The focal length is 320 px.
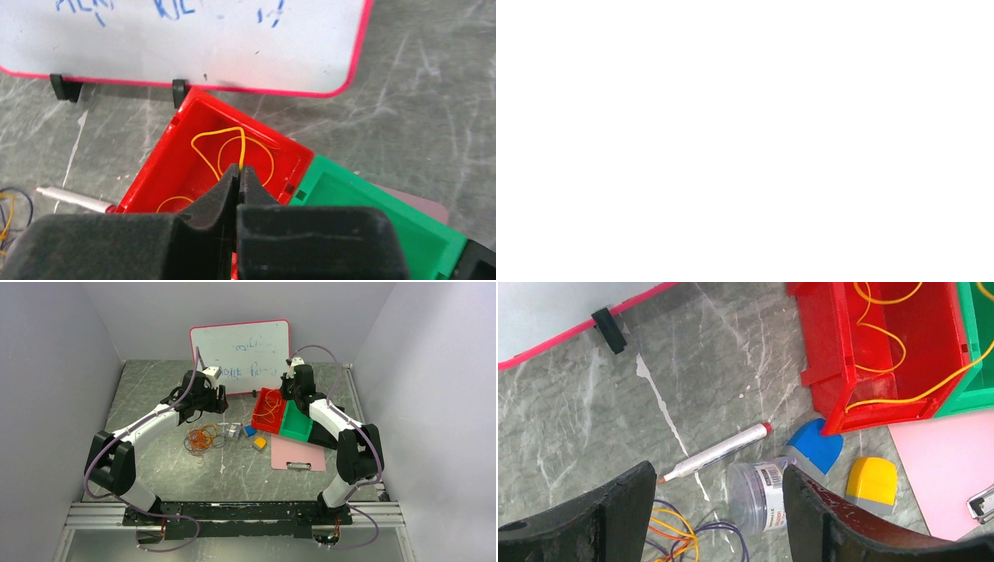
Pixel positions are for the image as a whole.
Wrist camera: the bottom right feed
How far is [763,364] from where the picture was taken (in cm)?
31.3

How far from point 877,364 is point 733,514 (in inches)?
8.49

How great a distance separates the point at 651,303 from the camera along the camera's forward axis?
0.29 meters

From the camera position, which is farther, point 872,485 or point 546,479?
point 872,485

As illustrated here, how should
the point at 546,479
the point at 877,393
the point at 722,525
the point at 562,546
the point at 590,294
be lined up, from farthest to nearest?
the point at 877,393, the point at 722,525, the point at 546,479, the point at 590,294, the point at 562,546

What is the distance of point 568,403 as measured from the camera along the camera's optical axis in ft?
0.85

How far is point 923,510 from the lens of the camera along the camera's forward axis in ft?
1.15

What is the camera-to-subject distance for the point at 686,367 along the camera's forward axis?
29.2 cm

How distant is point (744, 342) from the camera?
1.015 feet

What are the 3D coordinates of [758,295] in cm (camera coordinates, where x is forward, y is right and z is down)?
(31.7, 1.1, -12.3)

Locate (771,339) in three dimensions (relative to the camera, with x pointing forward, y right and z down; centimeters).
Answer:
(31.7, 2.4, -7.9)

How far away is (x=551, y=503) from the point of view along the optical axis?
0.25m

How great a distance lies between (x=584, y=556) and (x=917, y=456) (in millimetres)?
357

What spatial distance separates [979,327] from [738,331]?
0.937ft

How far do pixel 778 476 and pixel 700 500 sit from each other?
0.257 feet

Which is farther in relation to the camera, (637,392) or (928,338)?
(928,338)

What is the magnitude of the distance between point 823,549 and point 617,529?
0.201ft

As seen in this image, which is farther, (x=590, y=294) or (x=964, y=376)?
(x=964, y=376)

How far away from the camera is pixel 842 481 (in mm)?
327

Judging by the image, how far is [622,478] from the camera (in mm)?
115

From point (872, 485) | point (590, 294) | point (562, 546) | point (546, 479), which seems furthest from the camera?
point (872, 485)

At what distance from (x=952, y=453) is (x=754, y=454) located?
231mm

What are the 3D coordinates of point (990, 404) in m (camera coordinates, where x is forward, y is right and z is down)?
(0.345, 0.253, -0.018)
